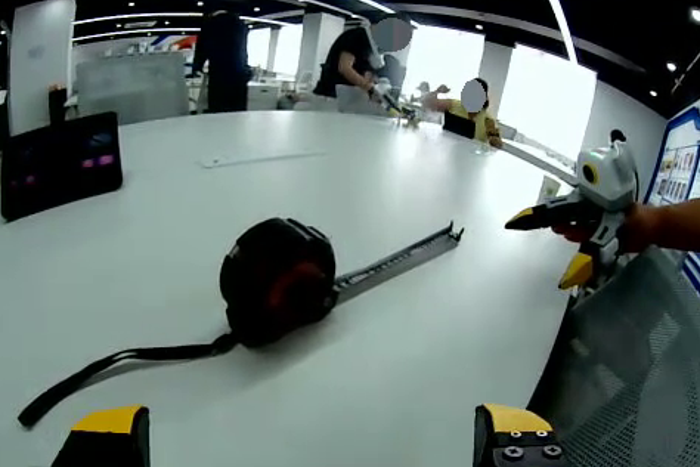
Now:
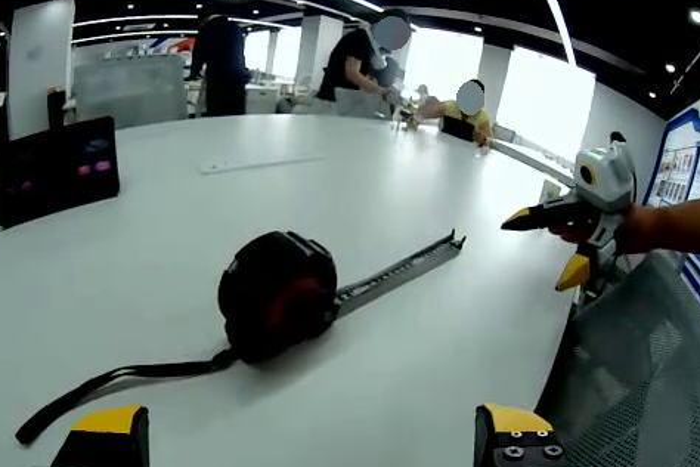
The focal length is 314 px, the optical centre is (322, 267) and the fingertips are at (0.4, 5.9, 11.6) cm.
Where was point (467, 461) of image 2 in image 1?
[465, 458]
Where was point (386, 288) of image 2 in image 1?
[384, 277]
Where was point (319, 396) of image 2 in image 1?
[318, 380]
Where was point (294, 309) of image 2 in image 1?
[293, 292]
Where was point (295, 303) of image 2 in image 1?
[295, 286]
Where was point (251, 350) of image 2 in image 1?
[251, 334]
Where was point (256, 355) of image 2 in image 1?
[256, 339]
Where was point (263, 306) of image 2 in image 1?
[263, 289]
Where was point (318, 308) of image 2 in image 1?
[317, 292]
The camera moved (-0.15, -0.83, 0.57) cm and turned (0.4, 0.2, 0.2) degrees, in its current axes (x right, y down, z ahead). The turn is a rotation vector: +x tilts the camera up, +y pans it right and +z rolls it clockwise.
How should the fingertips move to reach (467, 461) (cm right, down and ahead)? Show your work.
Match in image 1: (465, 458)
Lens distortion: too large to triangulate
Depth by eye ~ 17.8 cm
Right of the camera ~ 10.5 cm
Down from the camera ~ 14.1 cm
From the fingertips = (right, down, depth) - fingertips = (10.5, 14.1, 17.8) - (0.4, 5.9, 11.6) = (10.1, 8.2, 6.2) cm
Between the fingers? no
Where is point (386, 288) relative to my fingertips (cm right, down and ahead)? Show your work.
Match in image 1: (384, 277)
Lens distortion: small
With the camera's turn undone = (384, 277) rotated by (-0.4, -0.2, -0.2) degrees = (383, 279)
Disparity in y = 279 - 288 = -9 px, too small to triangulate
Depth by eye ~ 32.0 cm
Right of the camera = (x - centre x) * depth / focal length = (386 - 322) * 32.0 / 314 = 6.5 cm
Down from the camera = (y - centre y) * depth / focal length = (288 - 267) * 32.0 / 314 = 2.1 cm
From the fingertips = (right, down, depth) - fingertips = (6.5, 2.1, 32.0) - (0.4, 5.9, 11.6) = (6.1, -3.8, 20.4) cm
Between the fingers? no
